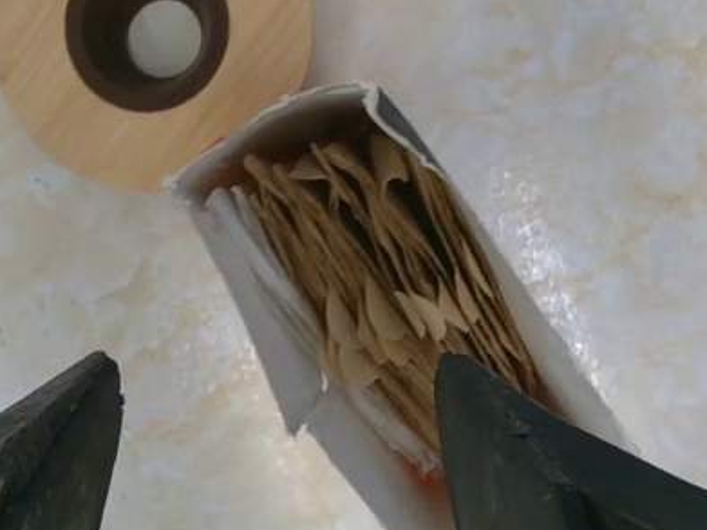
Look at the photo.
Input: What's the camera depth reading for the spot at pixel (659, 42)?
A) 11.7 in
B) 6.0 in
C) 23.1 in
D) 3.0 in
Output: A)
Input: The spot at pixel (246, 145) is how far from the camera?
A) 7.4 in
B) 5.2 in
C) 3.7 in
D) 10.5 in
Output: A)
Input: How far does the spot at pixel (339, 234) lie from the point of view of this shot?
A) 16.2 in
B) 34.5 in
C) 3.6 in
D) 7.6 in
Output: D)
